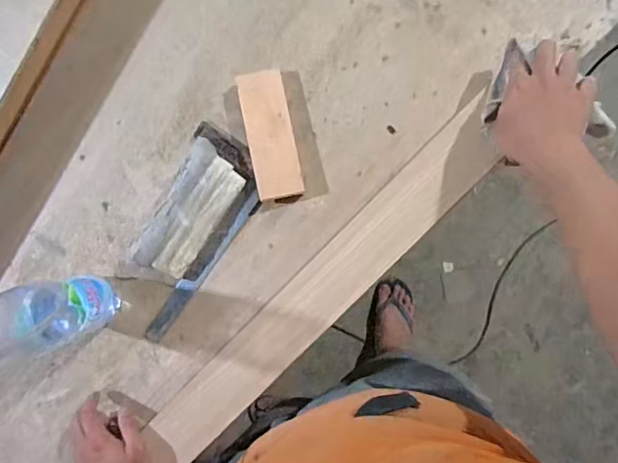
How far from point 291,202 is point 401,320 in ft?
2.871

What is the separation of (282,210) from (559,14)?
448mm

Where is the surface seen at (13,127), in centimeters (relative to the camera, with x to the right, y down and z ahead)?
(-42.7, -15.0, 69.2)

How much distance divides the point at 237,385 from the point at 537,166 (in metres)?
0.458

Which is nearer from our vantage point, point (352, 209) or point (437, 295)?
point (352, 209)

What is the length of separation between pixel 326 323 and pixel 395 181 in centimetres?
21.0

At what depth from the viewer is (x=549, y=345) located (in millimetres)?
1367

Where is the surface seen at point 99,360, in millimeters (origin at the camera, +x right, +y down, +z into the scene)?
(-317, 197, 718)

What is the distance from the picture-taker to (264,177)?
0.654m

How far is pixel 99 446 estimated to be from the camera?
628mm

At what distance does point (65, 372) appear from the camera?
2.391ft

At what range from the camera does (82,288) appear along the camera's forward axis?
61.9cm

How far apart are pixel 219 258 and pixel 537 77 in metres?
0.469

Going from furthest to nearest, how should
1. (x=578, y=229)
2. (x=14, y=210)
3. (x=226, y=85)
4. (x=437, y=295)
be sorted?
(x=437, y=295) → (x=14, y=210) → (x=226, y=85) → (x=578, y=229)

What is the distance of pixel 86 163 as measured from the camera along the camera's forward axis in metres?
0.715

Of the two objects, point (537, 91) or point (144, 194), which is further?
point (144, 194)

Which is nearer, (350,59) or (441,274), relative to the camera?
(350,59)

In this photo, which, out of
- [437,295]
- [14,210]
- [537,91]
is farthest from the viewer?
[437,295]

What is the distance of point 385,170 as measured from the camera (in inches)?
25.84

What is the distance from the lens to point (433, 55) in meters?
0.647

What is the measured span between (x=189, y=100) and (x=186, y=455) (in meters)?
0.499

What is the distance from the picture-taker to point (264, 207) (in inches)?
26.65

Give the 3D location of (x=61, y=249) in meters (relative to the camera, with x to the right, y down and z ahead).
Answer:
(-0.376, 0.028, 0.723)
